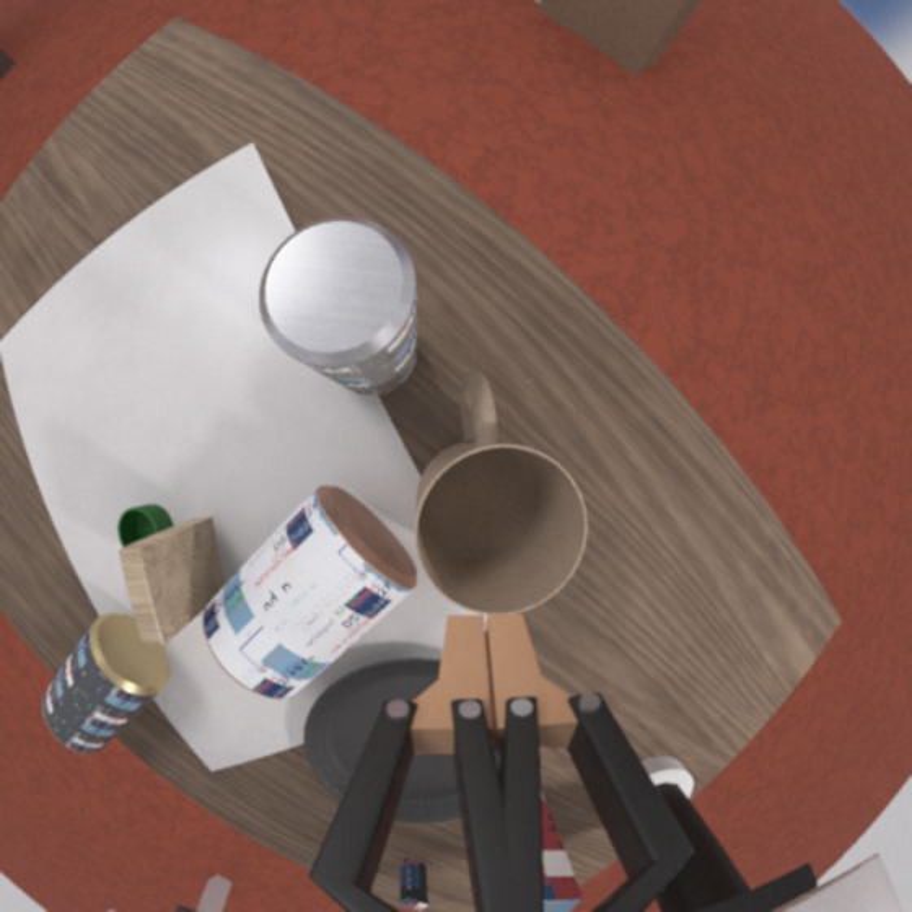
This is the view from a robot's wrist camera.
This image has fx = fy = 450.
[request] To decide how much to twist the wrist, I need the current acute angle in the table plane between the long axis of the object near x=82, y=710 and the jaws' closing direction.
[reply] 42 deg
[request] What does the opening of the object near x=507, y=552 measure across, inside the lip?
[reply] 7.3cm
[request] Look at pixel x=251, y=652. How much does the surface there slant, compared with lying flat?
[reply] 4 deg
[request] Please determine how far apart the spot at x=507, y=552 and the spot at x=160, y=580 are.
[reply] 19.9cm
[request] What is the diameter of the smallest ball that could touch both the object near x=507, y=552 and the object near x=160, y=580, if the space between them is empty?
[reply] 13.4cm
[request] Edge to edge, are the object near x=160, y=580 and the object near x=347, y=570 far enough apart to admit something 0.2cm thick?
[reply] yes
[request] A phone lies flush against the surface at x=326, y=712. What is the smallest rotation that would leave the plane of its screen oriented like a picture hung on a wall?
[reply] 61 deg
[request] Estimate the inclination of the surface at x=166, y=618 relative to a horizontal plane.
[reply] 90 deg
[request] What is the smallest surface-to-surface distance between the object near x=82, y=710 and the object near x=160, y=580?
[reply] 6.4cm
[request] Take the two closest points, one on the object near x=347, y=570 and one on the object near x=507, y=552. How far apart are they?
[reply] 1.3cm
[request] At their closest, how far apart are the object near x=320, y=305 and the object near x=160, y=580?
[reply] 12.1cm
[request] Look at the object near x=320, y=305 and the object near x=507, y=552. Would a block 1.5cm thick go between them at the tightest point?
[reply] yes
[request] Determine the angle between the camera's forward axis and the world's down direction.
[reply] 6 deg
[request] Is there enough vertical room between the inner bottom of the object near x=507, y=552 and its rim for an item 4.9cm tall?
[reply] yes
